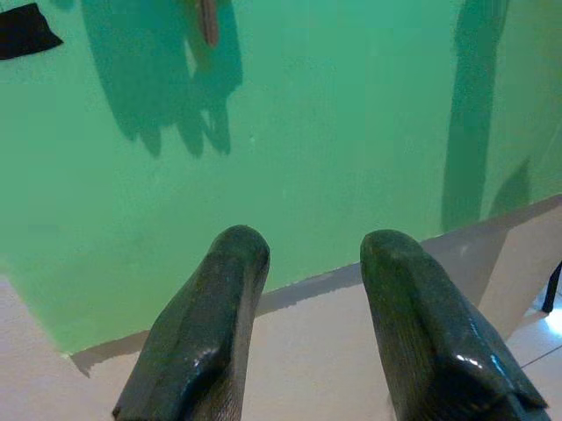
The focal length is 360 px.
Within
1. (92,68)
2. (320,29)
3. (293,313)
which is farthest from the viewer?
(293,313)

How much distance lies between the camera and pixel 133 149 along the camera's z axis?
175 millimetres

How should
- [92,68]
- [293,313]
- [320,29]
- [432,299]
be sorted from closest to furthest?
[432,299] → [92,68] → [320,29] → [293,313]

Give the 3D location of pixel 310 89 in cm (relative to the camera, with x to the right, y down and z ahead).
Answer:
(1.4, -6.7, 19.6)

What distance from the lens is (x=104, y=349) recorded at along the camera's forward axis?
0.834 feet

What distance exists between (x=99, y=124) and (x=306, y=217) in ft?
0.465

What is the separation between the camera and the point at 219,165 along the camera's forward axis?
0.199 metres

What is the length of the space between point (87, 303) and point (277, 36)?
0.191 m

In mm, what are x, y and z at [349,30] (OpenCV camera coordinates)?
(34, -95, 186)

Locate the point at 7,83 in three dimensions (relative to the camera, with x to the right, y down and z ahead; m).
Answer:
(-0.110, -0.051, 0.140)

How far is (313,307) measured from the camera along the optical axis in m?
0.340

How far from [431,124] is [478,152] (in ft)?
0.232

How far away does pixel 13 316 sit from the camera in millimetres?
206

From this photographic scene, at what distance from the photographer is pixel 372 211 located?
10.99 inches

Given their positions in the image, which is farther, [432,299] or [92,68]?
[92,68]

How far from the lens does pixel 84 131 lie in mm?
161

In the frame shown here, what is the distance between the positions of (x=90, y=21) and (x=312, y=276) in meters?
0.239

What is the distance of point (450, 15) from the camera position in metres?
0.206

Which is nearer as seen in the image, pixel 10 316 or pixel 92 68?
pixel 92 68

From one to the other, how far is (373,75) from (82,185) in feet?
0.557

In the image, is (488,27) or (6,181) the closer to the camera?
(6,181)

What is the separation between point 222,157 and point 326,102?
6.8 centimetres

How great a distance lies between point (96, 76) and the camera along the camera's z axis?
151mm
